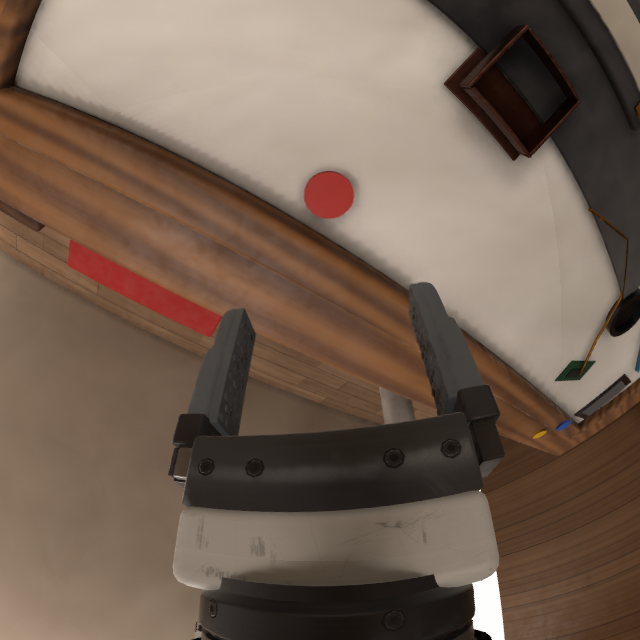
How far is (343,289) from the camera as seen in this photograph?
0.983 feet

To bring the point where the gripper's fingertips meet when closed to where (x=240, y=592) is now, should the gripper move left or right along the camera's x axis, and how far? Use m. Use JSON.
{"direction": "left", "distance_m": 0.018}

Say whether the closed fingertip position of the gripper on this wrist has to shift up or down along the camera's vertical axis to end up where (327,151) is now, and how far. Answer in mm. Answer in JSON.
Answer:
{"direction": "up", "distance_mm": 137}

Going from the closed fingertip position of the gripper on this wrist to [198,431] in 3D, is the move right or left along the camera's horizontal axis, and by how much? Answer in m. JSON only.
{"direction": "left", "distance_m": 0.040}

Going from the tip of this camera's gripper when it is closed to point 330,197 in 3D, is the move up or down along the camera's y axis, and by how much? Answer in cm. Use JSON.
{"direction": "up", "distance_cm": 10.3}

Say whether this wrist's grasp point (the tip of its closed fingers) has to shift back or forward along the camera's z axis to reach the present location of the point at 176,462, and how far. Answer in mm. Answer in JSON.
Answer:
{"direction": "back", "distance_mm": 54}

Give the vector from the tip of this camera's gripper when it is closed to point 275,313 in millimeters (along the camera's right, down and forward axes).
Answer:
(-57, -4, 235)

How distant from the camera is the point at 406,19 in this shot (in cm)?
14.9

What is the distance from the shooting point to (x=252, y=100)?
19.9 cm

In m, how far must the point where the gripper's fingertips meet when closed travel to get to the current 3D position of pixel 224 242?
0.173

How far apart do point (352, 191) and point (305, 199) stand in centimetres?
4.2

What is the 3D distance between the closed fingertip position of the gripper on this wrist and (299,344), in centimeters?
27.6

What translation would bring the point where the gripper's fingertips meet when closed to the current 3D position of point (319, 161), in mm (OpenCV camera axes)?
(-4, -130, 107)

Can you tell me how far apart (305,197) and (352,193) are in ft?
0.135

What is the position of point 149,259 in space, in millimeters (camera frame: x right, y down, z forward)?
(-194, -69, 308)

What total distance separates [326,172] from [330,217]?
0.043 metres

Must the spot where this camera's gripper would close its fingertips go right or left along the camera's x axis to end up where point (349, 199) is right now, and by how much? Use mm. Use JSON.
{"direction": "right", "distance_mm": 22}

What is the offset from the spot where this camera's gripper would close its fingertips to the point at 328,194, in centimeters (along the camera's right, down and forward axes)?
(0.4, -10.5, 12.2)

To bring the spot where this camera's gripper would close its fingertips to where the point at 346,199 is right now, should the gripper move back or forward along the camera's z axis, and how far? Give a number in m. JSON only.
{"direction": "forward", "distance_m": 0.125}

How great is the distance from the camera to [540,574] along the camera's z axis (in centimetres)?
94.9
